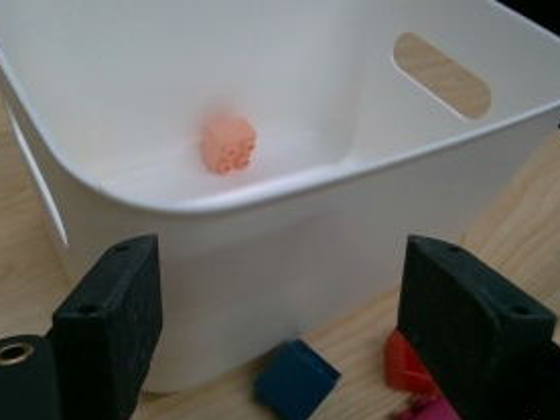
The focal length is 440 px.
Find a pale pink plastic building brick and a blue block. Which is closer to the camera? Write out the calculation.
Pale pink plastic building brick: at (228, 145), depth: about 31.0 cm
Blue block: at (295, 384), depth: about 21.7 cm
Depths: 21.7 < 31.0
Answer: blue block
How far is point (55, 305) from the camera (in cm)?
24.7
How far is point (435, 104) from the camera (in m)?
0.292
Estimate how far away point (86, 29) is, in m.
0.232
